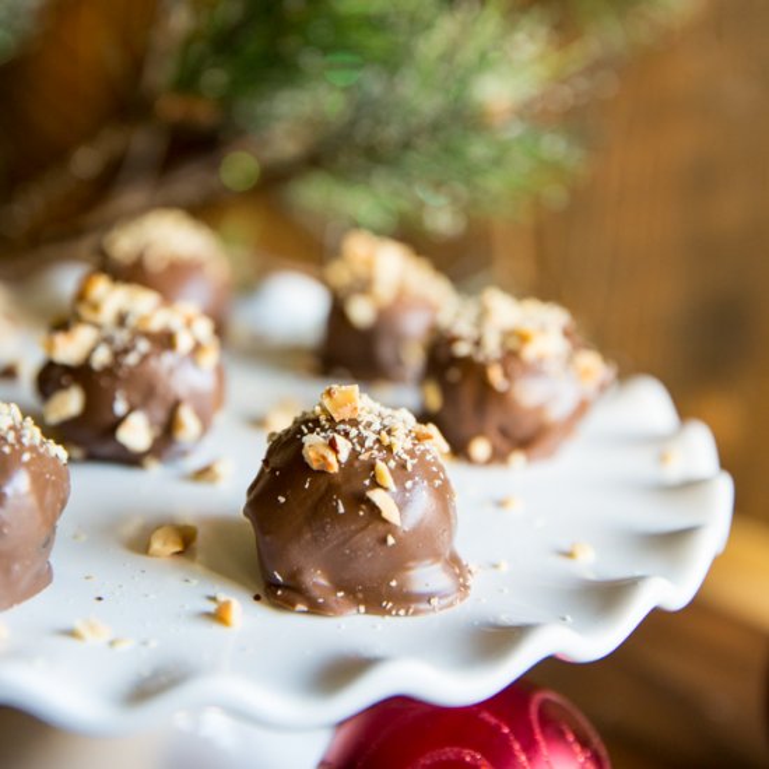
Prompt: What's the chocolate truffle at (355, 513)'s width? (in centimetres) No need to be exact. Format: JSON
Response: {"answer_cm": 3}

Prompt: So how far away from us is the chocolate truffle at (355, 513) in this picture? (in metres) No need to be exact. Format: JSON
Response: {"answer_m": 0.25}

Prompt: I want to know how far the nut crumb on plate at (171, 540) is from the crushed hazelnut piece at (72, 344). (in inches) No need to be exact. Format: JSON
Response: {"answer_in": 2}

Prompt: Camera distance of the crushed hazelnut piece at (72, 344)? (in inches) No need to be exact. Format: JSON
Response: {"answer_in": 12}

